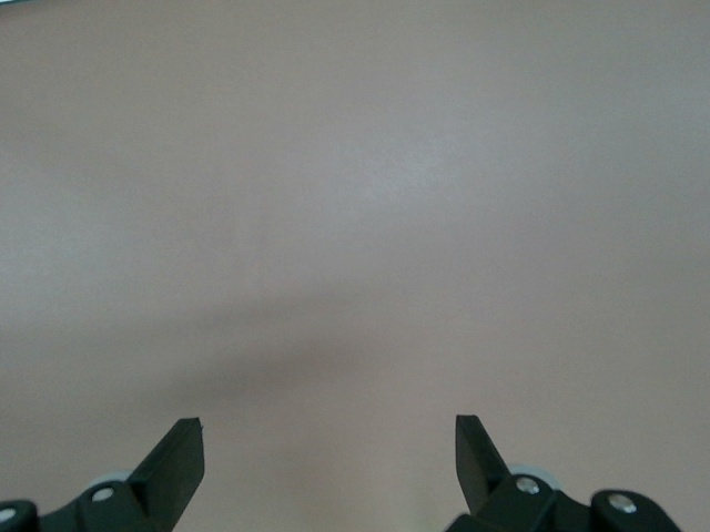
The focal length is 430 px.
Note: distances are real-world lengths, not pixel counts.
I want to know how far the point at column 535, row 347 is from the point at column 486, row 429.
5.8 inches
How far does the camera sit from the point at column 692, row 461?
26.3 inches
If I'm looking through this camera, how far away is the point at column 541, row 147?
24.3 inches
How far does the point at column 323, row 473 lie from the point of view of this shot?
26.5 inches
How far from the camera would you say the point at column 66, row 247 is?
24.9 inches
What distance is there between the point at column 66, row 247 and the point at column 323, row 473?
20.5 inches
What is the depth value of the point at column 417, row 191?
24.7 inches
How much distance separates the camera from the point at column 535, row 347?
25.6 inches
